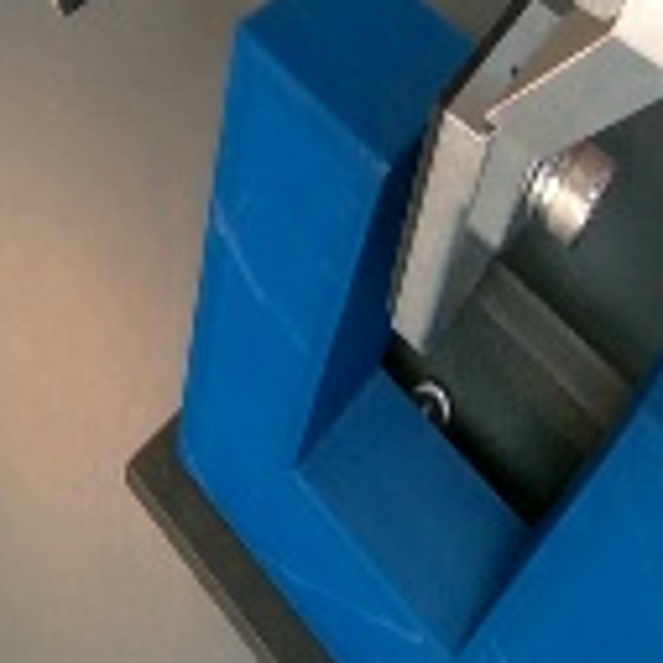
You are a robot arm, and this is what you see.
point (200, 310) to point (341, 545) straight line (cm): 4.5
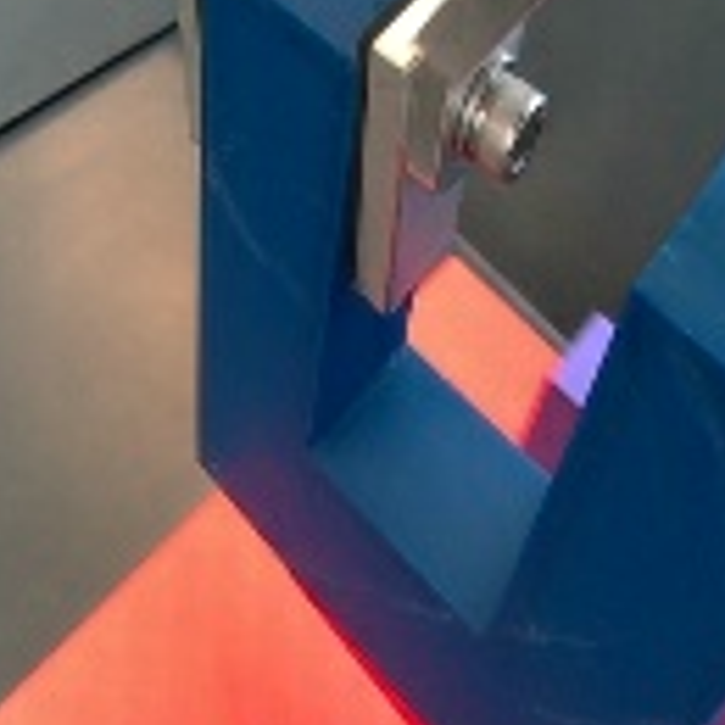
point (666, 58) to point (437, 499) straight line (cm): 26.3
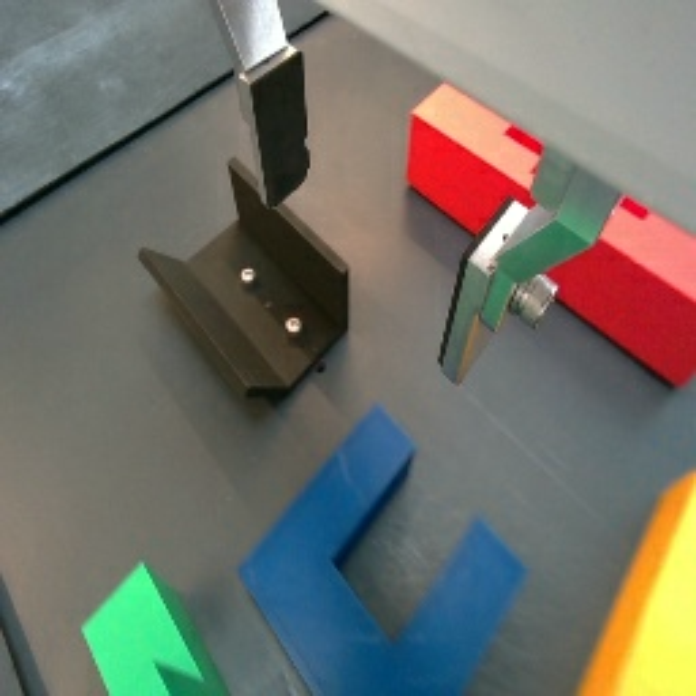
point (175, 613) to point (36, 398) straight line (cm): 16.8
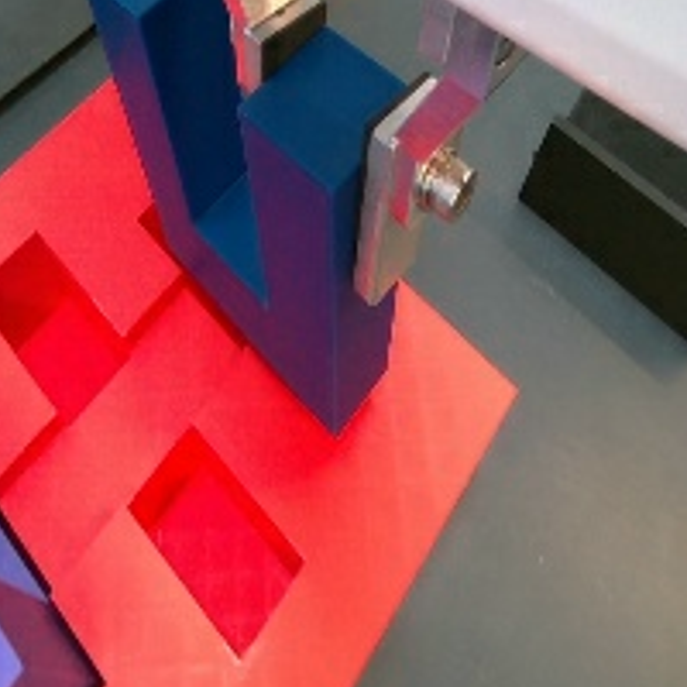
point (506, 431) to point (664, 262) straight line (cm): 10.8
